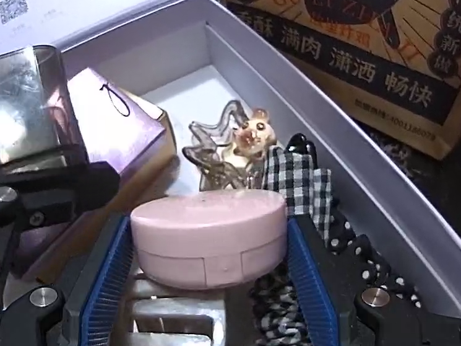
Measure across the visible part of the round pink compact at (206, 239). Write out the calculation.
True span: about 4.4 cm
Edge pixels: (134, 246), (285, 232)
Span in the image = sqrt((285 - 134)^2 + (246 - 232)^2) = 152 px
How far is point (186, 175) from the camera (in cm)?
19.7
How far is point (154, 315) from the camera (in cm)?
9.7
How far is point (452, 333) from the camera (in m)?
0.064
